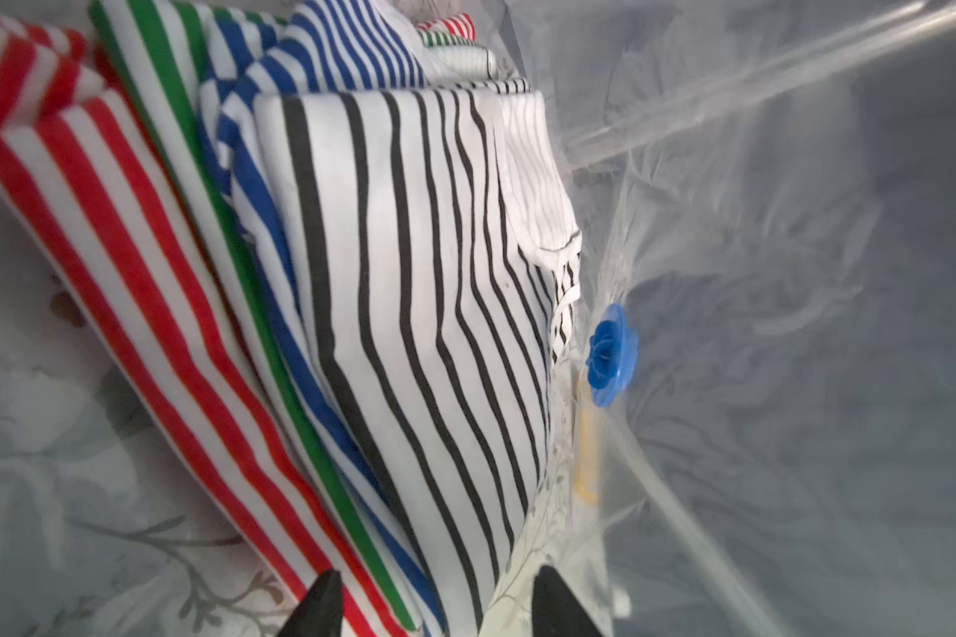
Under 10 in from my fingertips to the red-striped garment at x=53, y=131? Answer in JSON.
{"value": true}

